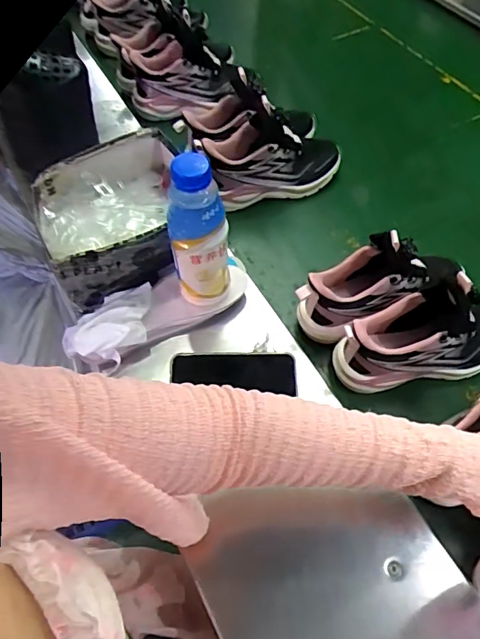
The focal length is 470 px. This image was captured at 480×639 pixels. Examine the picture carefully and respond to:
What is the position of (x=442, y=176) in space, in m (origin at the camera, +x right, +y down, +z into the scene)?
(0.329, -0.231, 0.763)

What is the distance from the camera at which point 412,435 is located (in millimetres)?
411

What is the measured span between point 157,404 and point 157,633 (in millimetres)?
286

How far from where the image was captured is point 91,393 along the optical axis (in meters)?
0.314

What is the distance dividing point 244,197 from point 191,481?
502 mm

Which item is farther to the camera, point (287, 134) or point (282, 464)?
point (287, 134)

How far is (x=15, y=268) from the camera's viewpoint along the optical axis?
0.928m

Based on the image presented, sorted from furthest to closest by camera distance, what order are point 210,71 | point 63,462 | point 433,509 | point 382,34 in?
point 382,34 → point 210,71 → point 433,509 → point 63,462

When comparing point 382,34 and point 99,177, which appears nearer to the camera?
point 99,177

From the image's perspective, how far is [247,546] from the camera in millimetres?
555

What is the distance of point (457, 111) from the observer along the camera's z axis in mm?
877

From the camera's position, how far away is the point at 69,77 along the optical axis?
0.678 metres

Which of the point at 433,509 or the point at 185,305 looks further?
the point at 185,305

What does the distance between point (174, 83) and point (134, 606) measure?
795mm

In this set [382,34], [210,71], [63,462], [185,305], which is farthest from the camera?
[382,34]

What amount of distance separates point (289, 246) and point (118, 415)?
470 millimetres

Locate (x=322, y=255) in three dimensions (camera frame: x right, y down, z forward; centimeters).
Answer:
(12.4, -9.6, 70.9)

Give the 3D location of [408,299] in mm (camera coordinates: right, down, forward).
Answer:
(198, -24, 553)

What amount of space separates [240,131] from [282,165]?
0.082 meters

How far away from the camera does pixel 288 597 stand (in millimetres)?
475

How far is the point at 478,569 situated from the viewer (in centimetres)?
47.7

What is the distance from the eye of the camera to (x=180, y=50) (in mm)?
837

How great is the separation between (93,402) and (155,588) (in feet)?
1.091
